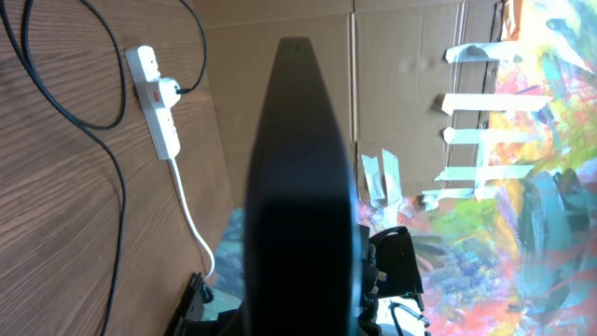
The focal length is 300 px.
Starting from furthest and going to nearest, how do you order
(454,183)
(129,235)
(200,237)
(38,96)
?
1. (454,183)
2. (200,237)
3. (129,235)
4. (38,96)

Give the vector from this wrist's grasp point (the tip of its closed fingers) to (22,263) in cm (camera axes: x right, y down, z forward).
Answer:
(-28.1, 6.3, 21.1)

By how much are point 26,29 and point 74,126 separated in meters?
0.113

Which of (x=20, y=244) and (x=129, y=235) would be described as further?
(x=129, y=235)

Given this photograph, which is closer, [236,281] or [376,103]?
[376,103]

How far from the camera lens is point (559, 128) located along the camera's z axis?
97.4 centimetres

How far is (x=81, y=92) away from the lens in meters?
0.402

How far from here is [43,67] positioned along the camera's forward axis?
34.7 cm

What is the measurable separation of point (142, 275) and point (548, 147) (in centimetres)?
122.8

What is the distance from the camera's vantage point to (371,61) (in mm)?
895

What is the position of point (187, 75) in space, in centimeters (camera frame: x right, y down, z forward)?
(-28.3, -23.5, 76.2)

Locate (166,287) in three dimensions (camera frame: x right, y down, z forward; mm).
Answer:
(-255, 229, 579)

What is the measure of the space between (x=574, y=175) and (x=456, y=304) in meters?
0.680

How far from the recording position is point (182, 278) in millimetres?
647

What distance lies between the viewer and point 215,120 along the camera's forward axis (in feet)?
3.160

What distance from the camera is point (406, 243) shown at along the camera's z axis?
27.2 centimetres

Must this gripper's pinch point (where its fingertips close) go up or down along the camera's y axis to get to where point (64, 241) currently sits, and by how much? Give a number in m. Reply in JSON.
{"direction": "down", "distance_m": 0.053}

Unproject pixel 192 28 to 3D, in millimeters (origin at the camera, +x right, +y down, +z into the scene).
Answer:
(-291, -382, 823)

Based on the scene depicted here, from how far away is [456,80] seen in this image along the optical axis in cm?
91.5

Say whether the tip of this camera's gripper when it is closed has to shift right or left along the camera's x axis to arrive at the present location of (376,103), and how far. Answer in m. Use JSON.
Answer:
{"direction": "right", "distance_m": 0.241}

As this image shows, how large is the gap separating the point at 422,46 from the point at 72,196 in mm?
903

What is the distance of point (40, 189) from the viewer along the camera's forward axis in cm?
33.1

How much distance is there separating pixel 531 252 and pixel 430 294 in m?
0.421

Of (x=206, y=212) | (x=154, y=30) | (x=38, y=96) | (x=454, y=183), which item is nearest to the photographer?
(x=38, y=96)

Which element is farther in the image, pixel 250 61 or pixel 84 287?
pixel 250 61

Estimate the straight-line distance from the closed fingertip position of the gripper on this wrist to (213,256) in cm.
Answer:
79.5

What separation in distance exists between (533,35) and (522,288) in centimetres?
100.5
